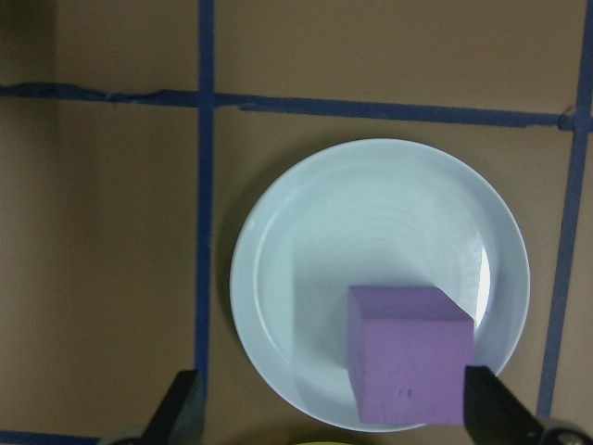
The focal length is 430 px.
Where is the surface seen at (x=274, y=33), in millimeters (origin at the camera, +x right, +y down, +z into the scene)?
(-16, -116, 263)

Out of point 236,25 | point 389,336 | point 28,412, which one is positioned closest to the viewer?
point 389,336

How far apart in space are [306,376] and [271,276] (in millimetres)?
72

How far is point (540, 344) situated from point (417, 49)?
0.690 ft

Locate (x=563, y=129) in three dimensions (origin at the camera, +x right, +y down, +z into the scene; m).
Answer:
(0.166, -0.058, 0.270)

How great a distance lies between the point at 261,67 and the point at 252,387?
0.211 meters

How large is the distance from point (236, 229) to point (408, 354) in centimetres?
12.9

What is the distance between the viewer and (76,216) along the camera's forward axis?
27.8 centimetres

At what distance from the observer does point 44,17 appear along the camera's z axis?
10.34 inches

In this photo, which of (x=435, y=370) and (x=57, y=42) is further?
(x=57, y=42)

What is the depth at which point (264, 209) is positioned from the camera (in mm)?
270

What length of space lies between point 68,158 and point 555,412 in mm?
368

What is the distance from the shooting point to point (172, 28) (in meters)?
0.263

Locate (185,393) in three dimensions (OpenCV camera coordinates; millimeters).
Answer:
(-34, 52, 129)

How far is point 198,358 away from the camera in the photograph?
0.950ft

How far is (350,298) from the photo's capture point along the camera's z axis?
10.79 inches

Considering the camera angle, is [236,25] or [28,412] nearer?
[236,25]

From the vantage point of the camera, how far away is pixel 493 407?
0.403 feet

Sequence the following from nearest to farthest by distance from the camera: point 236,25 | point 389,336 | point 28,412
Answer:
point 389,336 → point 236,25 → point 28,412

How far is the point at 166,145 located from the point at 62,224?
0.087 m

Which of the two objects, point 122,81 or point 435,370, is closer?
point 435,370

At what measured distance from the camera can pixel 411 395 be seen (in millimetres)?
226

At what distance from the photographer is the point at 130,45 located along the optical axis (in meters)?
0.264
